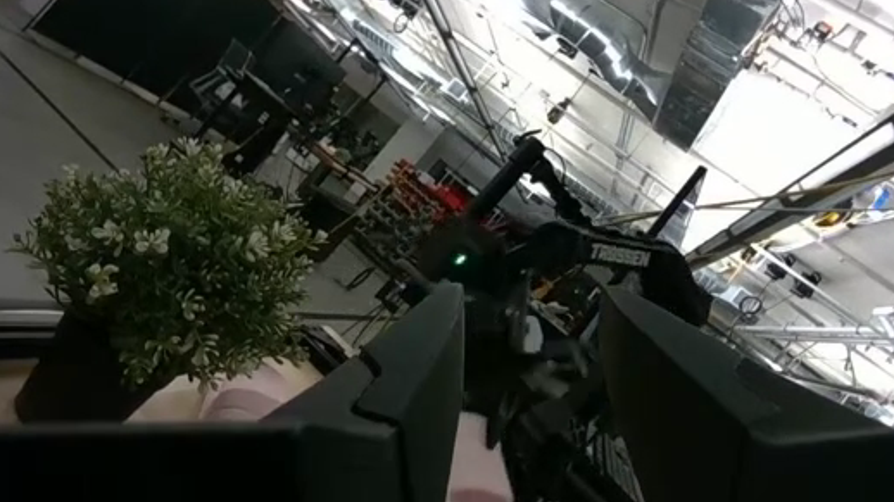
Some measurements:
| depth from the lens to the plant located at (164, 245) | 0.33 meters. |
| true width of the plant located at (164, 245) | 0.16 meters. |
